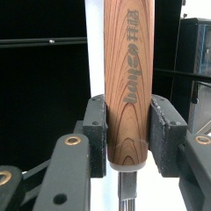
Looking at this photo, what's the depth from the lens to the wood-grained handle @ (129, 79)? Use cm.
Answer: approx. 9.0 centimetres
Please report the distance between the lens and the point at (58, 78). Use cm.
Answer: approx. 118.9 centimetres
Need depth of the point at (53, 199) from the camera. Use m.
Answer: approx. 0.049 metres
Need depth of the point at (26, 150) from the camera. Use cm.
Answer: approx. 117.7 centimetres
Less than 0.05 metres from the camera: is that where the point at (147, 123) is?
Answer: no
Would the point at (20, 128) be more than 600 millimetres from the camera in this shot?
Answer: yes
